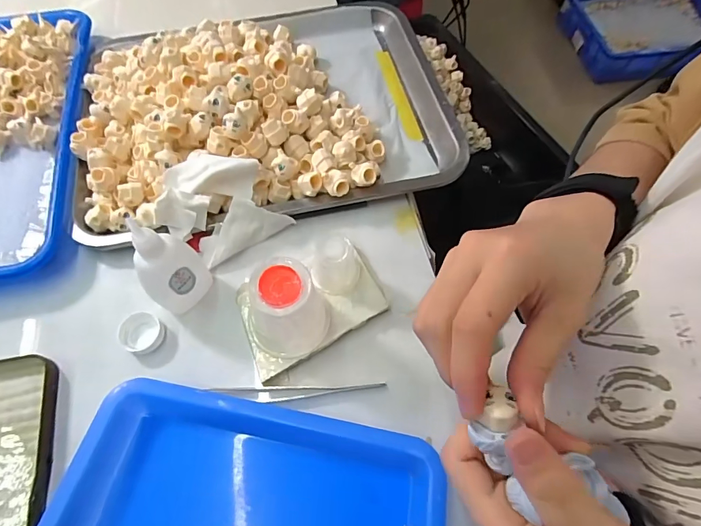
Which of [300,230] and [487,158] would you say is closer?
[300,230]

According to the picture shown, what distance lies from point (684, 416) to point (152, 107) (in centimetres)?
40.2

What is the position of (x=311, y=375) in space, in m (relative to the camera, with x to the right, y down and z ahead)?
(-0.029, 0.080, 0.282)

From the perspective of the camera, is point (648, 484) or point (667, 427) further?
point (648, 484)

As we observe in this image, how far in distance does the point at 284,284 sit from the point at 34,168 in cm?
29.0

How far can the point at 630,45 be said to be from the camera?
152.2 centimetres

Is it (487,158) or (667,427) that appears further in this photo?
(487,158)

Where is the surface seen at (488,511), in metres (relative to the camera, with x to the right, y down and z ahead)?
(0.062, 0.112, 0.182)

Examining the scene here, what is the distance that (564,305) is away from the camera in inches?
7.32

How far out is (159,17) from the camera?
552 millimetres

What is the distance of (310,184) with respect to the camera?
324 mm

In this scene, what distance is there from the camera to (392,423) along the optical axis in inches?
10.83

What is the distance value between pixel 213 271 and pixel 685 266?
11.46 inches

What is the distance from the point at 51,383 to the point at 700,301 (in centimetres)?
37.7

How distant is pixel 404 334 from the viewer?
29.9cm

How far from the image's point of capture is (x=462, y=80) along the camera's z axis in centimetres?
70.6

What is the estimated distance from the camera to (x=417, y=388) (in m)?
0.280

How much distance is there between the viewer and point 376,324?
30.3 cm

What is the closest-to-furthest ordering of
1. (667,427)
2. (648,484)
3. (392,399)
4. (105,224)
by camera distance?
(667,427)
(648,484)
(392,399)
(105,224)

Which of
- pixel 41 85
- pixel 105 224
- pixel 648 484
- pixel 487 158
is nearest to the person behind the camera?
pixel 648 484

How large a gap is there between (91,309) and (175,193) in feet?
0.374

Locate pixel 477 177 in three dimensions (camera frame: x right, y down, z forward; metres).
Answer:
(0.181, -0.122, 0.593)

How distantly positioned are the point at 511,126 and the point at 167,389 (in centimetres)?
67.9
